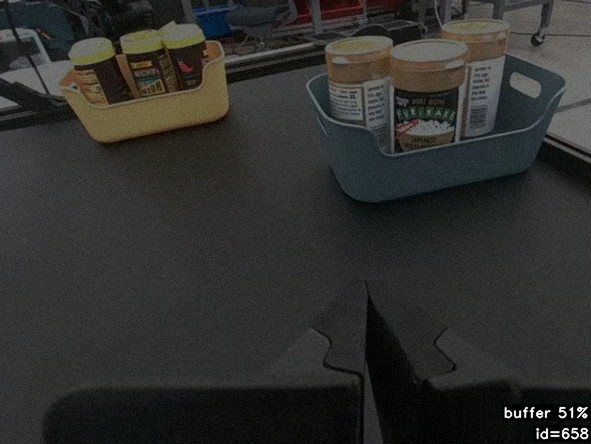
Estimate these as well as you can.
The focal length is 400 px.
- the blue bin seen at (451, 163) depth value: 0.315 m
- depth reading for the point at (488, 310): 0.231 m
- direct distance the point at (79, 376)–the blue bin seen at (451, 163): 0.297 m
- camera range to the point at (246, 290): 0.279 m
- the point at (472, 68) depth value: 0.337 m
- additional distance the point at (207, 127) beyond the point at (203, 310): 0.268 m
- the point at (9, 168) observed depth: 0.511 m
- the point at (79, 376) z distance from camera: 0.243 m
